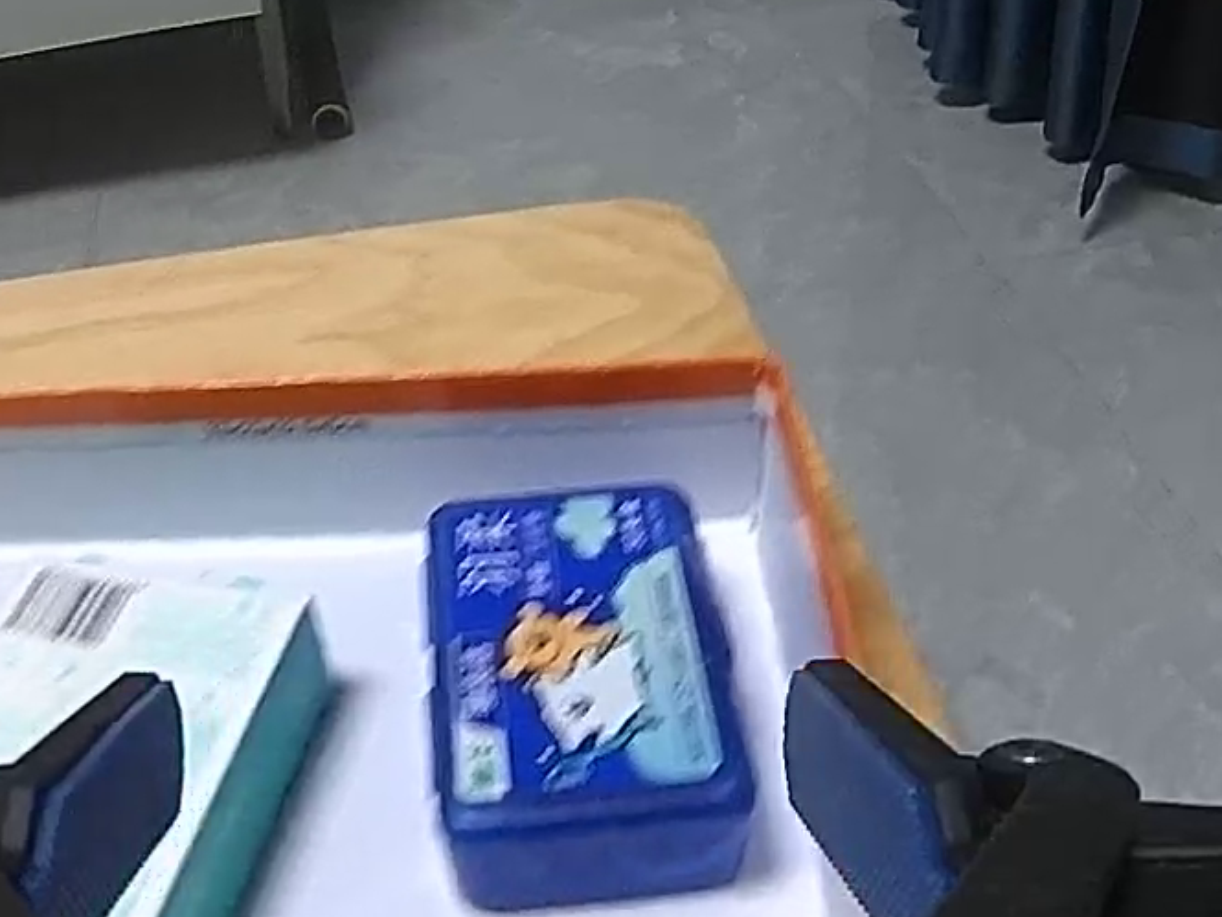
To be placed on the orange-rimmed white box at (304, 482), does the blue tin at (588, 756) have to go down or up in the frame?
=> up
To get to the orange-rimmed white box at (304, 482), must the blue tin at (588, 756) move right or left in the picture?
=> left
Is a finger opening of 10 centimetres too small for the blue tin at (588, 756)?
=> no
